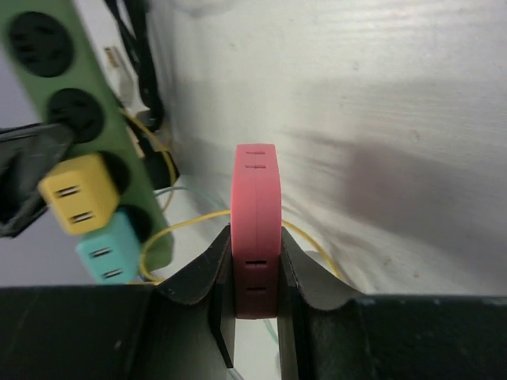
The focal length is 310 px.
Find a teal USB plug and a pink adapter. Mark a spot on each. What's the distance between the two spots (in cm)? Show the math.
Teal USB plug: pixel (108, 249), depth ≈ 19.4 cm
Pink adapter: pixel (256, 198), depth ≈ 10.2 cm
Offset across the image ≈ 9.9 cm
Depth offset = 19.4 - 10.2 = 9.2 cm
Total distance = √(offset across the image² + depth offset²) = √(9.9² + 9.2²) = 13.5 cm
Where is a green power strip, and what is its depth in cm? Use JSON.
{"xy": [76, 70], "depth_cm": 20.0}
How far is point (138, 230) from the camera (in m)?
0.239
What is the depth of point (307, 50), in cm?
15.6
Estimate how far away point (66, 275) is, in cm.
70.9
